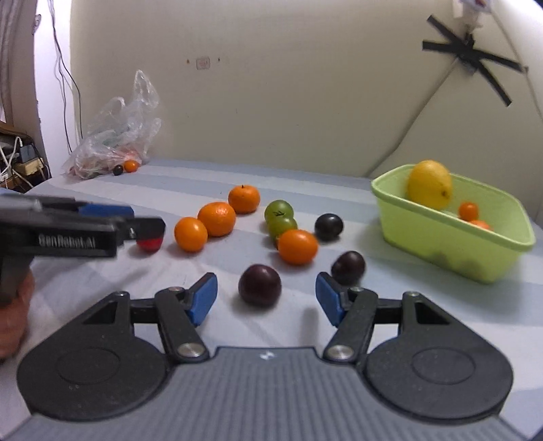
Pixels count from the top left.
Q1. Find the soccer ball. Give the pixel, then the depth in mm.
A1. Soccer ball not visible.

Q2. Point to a dark fruit.
A2. [328, 226]

Q3. Give the pixel coordinates of the lime green tub.
A3. [451, 234]

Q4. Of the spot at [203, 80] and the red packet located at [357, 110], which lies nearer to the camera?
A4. Not in frame.

Q5. What's the distance to the small orange located at [131, 165] from the camera position, in mm? Leave out the unit.
A5. 485

